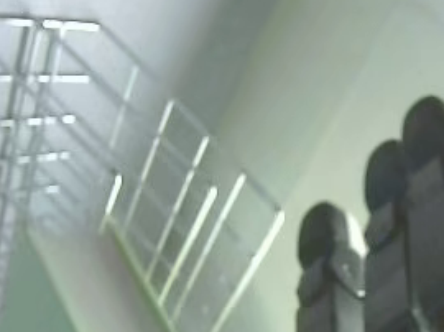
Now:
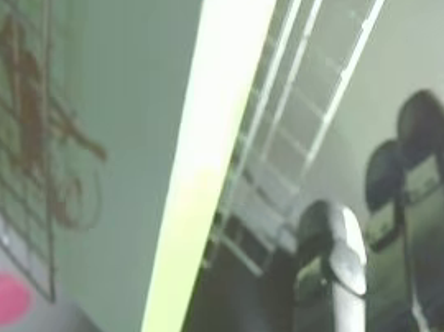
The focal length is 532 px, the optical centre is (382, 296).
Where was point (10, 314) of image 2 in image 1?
out of view
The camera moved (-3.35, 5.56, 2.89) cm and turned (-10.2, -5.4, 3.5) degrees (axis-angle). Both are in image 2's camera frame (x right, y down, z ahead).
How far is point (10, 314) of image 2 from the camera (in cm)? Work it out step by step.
Same point in image 1: out of view, so can't triangulate
Depth ≈ 40.5 cm
